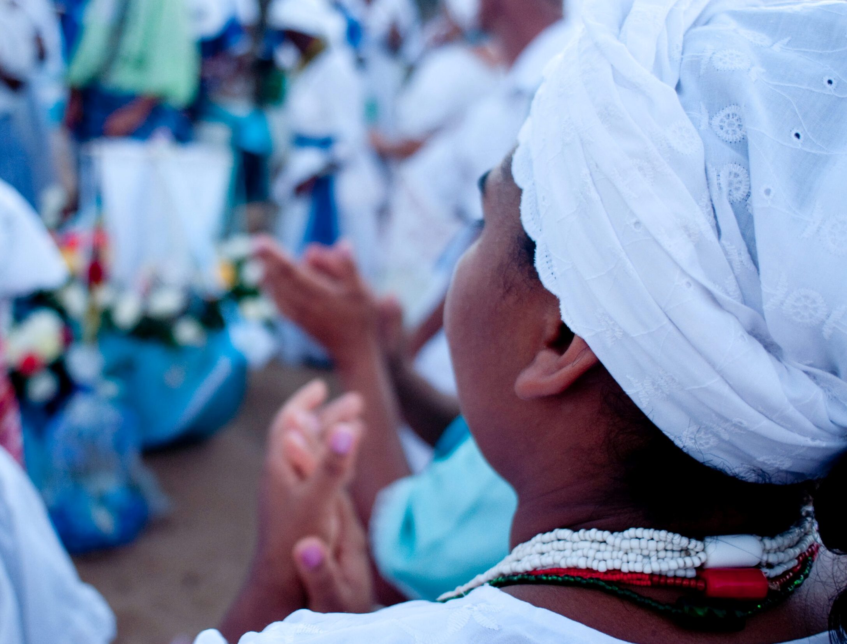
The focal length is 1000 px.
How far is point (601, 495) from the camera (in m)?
0.442
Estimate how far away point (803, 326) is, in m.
0.381
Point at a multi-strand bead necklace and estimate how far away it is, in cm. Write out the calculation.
Location: (666, 569)
Opposite edges: (444, 594), (810, 569)
Span in pixels = sqrt((810 - 444)^2 + (594 - 569)^2) = 367 px
Real span: about 15.4 cm
Depth = focal length * real span / span in pixels = 1000 * 15.4 / 367 = 42.0 cm
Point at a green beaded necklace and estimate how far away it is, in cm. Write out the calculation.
Location: (674, 611)
Opposite edges: (448, 601), (786, 598)
Span in pixels = sqrt((786 - 448)^2 + (601 - 598)^2) = 338 px
Real span: about 13.8 cm
Depth = focal length * real span / span in pixels = 1000 * 13.8 / 338 = 40.8 cm
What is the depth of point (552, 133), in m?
0.422
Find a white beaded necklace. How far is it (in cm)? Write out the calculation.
Location: (650, 553)
Opposite edges: (439, 598), (817, 540)
Span in pixels = sqrt((817 - 439)^2 + (598 - 540)^2) = 382 px
Real span: about 16.3 cm
Depth = focal length * real span / span in pixels = 1000 * 16.3 / 382 = 42.7 cm
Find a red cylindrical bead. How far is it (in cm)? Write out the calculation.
Location: (734, 583)
Opposite edges: (699, 577), (767, 586)
Span in pixels = sqrt((767 - 699)^2 + (586 - 577)^2) = 69 px
Real span: about 2.8 cm
Depth = focal length * real span / span in pixels = 1000 * 2.8 / 69 = 40.6 cm
